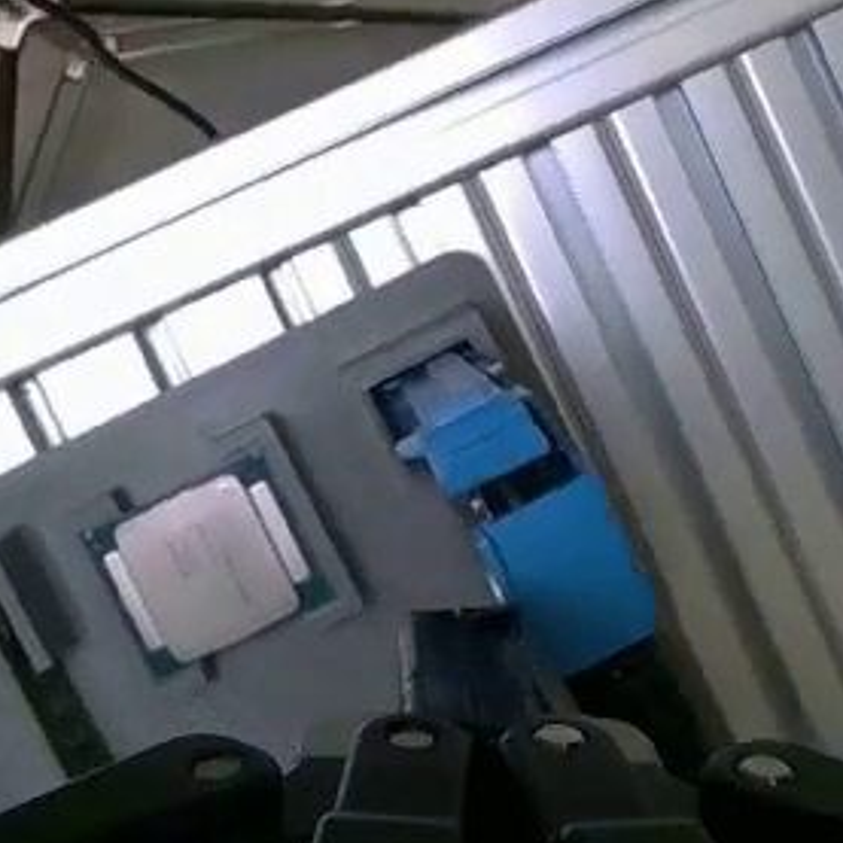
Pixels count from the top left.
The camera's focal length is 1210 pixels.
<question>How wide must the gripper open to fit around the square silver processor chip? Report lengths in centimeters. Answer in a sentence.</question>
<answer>The square silver processor chip is approximately 4.7 cm in width.</answer>
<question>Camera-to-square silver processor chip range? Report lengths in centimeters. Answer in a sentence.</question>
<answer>Measured from the camera, the square silver processor chip is 32.0 cm away.</answer>
